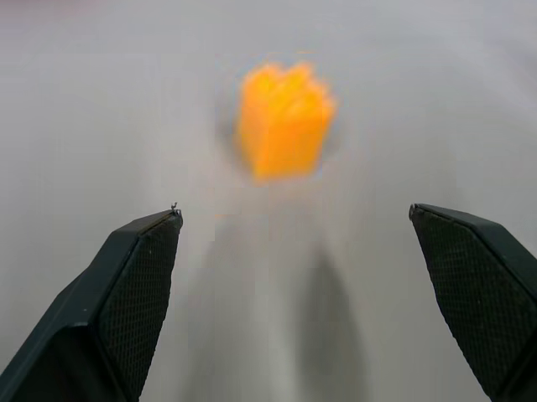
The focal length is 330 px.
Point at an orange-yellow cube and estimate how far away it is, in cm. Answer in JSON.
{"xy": [288, 109], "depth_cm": 13.9}
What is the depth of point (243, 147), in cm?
17.4
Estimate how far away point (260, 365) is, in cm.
11.2
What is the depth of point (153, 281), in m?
0.076
